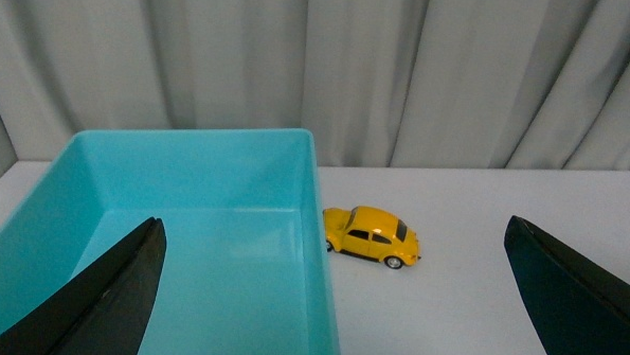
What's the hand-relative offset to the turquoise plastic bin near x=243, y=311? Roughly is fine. Left by 5cm, then down by 25cm, then forward by 16cm
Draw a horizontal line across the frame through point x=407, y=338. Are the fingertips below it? No
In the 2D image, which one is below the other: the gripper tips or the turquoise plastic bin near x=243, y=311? The turquoise plastic bin near x=243, y=311
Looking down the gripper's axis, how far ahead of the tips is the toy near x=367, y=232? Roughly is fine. 23cm
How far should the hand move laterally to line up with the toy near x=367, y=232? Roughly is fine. Right by 7cm
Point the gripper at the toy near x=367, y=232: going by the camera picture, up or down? Down
